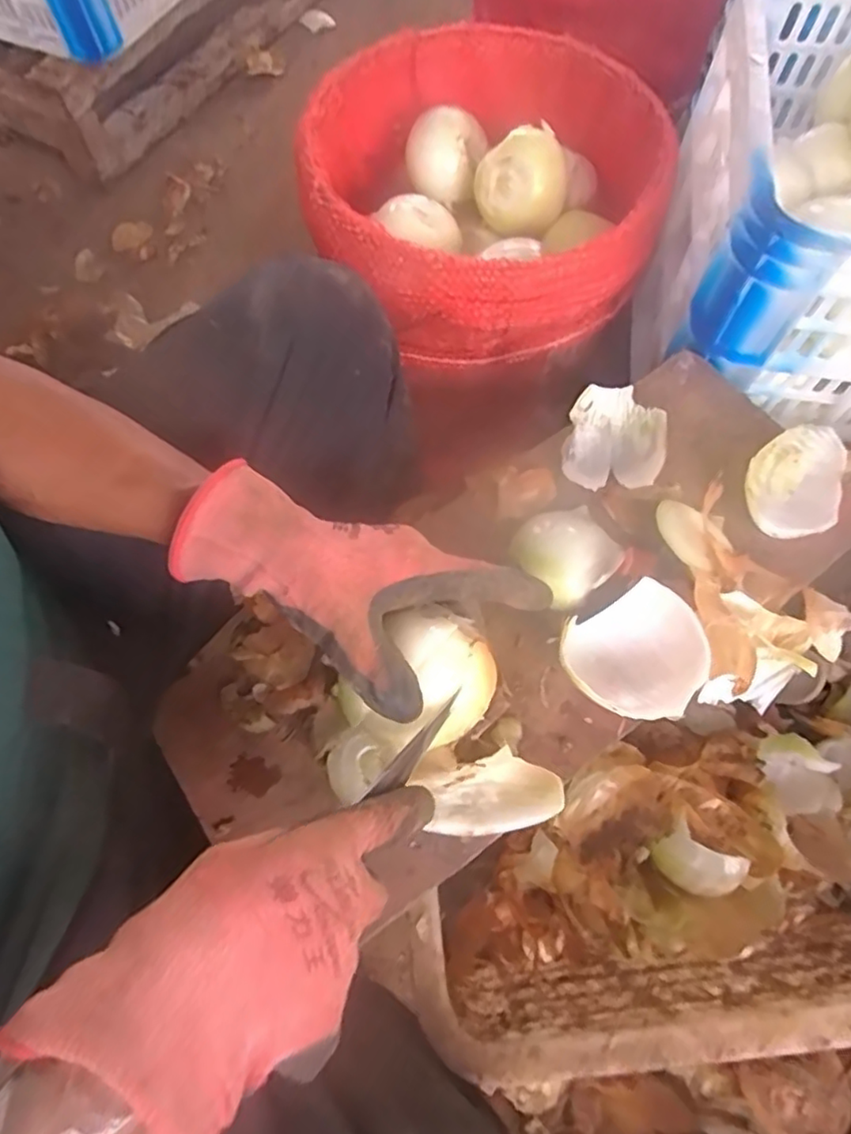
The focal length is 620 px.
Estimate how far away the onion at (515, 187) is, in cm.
55.9
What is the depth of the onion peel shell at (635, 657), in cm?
38.6
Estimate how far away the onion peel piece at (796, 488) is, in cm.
43.9
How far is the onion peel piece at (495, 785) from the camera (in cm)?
35.8
